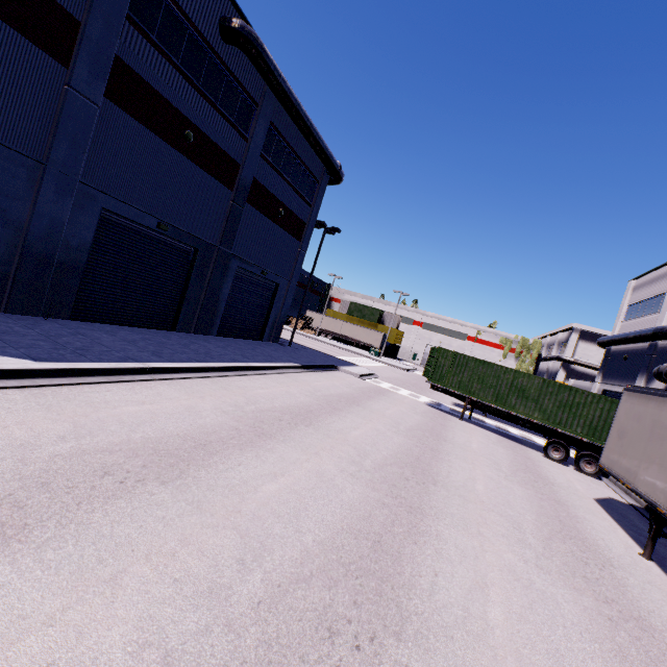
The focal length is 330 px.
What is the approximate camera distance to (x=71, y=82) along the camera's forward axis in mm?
10422

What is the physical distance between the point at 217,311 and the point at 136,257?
5.64 meters

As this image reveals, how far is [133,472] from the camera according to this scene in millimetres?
5129

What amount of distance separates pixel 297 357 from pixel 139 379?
12701 mm

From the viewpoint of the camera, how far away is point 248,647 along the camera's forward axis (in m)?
3.10

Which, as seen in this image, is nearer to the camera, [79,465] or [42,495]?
[42,495]

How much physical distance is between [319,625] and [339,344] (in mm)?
46456

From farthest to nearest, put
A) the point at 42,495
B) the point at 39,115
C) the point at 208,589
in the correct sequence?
the point at 39,115 > the point at 42,495 > the point at 208,589

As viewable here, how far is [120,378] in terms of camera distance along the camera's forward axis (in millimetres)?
8664

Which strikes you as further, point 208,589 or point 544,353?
point 544,353

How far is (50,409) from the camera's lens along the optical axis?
20.4ft

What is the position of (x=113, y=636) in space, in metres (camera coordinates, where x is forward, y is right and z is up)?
(2.85, -1.88, -2.59)

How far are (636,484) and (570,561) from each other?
155 inches

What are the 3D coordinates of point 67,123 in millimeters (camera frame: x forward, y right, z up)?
(10625, -8483, 6690)

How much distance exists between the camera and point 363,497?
6586 mm

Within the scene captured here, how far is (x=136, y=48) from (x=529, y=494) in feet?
65.1

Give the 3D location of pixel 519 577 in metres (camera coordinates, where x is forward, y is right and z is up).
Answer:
(5.54, 3.09, -4.06)

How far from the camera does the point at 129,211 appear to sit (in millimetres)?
13359

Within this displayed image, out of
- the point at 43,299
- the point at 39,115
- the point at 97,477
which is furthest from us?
the point at 43,299

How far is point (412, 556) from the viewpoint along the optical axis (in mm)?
5227

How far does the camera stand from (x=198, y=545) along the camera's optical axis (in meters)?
4.11

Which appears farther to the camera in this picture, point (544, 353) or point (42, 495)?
point (544, 353)

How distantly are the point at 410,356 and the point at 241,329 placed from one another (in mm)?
52704
